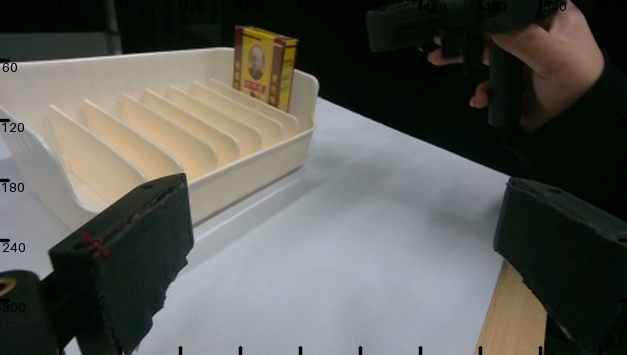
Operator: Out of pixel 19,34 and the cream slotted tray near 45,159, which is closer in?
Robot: the cream slotted tray near 45,159
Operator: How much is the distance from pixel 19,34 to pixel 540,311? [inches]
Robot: ~73.3 in
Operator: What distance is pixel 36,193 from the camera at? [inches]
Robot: ~9.5 in
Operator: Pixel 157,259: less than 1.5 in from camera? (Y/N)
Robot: N
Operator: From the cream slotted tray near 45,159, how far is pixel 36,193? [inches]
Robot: ~4.1 in
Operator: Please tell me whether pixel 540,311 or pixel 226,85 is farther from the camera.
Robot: pixel 226,85
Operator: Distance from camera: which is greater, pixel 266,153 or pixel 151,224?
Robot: pixel 266,153
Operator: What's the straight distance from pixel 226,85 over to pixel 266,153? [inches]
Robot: ~5.8 in
